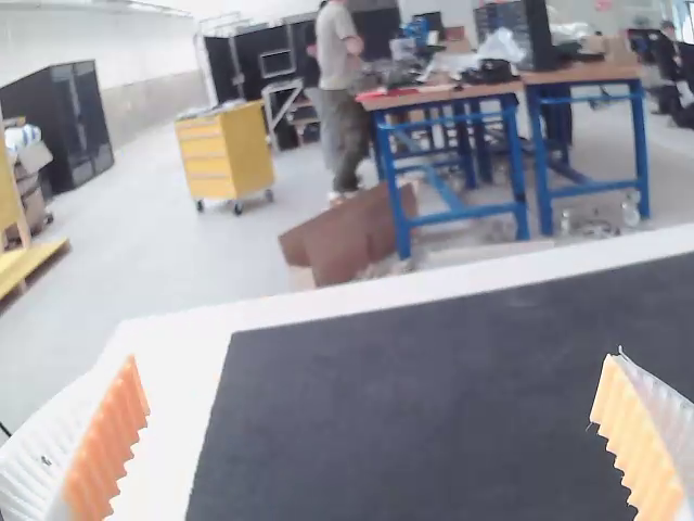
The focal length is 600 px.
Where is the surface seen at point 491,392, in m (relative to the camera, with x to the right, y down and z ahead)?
(0.144, 0.148, 0.709)

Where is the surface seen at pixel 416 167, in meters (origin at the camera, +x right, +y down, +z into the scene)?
(0.331, -0.799, 4.576)

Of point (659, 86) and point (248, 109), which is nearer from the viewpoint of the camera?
point (248, 109)

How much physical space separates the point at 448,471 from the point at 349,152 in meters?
3.77

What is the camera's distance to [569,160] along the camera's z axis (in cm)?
457.5

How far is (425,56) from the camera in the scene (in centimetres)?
369.0

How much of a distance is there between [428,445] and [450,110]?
3.08 m

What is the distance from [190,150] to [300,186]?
3.685 ft

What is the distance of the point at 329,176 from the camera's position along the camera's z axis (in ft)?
18.86

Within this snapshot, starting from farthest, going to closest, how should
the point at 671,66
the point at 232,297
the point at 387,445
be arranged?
the point at 671,66, the point at 232,297, the point at 387,445

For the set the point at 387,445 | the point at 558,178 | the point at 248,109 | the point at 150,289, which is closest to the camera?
the point at 387,445

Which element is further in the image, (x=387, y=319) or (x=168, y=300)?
(x=168, y=300)

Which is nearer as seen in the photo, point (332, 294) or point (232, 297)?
point (332, 294)

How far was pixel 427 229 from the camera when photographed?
3.66 meters

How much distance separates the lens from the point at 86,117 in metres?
7.15

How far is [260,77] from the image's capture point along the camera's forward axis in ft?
25.64

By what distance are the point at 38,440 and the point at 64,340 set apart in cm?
339.5

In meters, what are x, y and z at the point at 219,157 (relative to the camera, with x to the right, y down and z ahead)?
(-1.281, -0.940, 4.761)

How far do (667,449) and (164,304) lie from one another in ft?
11.25

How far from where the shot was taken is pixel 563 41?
3.33 metres

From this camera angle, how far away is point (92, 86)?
7.28 meters

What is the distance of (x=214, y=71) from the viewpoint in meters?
7.48

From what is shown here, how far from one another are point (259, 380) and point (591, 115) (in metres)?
7.04
